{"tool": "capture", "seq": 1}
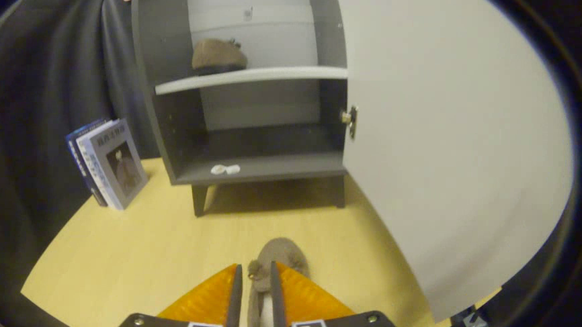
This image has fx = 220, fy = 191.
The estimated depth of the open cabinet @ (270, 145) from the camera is 52.2 centimetres.
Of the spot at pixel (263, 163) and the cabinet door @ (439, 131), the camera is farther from the spot at pixel (263, 163).
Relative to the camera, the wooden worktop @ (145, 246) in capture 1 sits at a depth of 34.6 centimetres.
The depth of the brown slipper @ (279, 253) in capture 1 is 28.0 centimetres.
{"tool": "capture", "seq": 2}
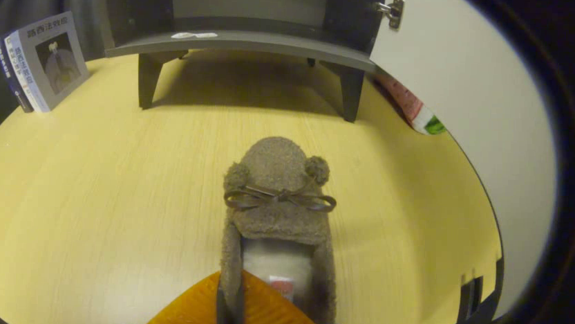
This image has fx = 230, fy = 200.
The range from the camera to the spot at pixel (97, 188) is 17.9 centimetres.
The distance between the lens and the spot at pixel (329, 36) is 35.4 centimetres.
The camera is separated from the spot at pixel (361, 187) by 26.3 centimetres.
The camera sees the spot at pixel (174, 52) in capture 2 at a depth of 25.8 centimetres.
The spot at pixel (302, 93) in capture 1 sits 62.1 centimetres from the camera.
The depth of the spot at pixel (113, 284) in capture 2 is 12.6 centimetres.
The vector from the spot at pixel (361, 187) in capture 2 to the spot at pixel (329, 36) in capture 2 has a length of 31.1 centimetres.
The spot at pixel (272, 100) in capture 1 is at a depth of 62.3 centimetres.
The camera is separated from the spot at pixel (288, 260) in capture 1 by 26.2 centimetres.
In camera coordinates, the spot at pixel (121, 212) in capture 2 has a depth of 17.3 centimetres.
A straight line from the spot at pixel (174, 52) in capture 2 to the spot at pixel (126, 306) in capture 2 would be 35.4 centimetres long.
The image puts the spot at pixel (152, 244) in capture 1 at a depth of 35.5 centimetres.
